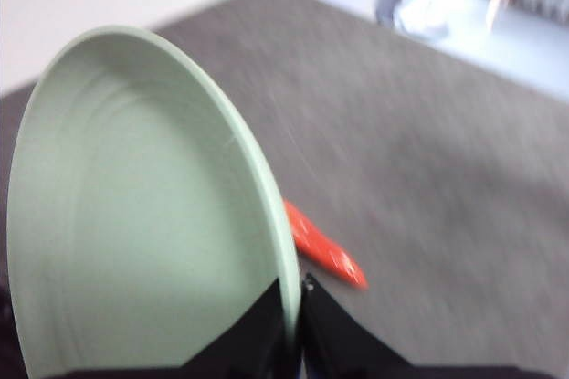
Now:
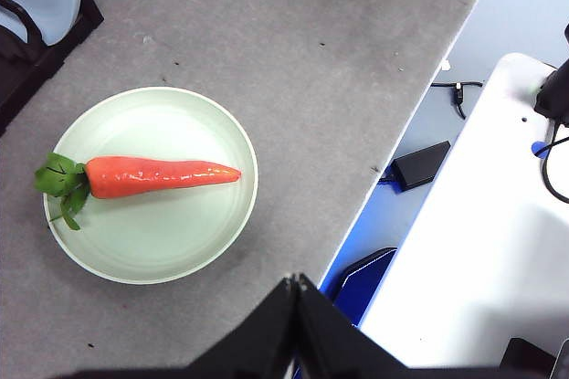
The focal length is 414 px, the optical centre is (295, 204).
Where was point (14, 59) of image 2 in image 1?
hidden
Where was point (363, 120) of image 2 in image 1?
out of view
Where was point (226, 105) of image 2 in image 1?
hidden
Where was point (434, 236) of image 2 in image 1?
out of view
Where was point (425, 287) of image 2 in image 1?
out of view
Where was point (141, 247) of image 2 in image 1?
out of view
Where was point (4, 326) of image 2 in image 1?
out of view
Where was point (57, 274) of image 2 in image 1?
out of view
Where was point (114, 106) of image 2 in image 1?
hidden
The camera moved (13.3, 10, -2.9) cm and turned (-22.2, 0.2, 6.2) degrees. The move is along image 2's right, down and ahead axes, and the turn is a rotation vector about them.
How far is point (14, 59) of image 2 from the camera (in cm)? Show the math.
Same point in image 1: hidden, so can't triangulate
Estimated depth ≈ 44.4 cm
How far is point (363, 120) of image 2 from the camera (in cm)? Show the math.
Same point in image 1: out of view, so can't triangulate
Estimated depth ≈ 44.9 cm
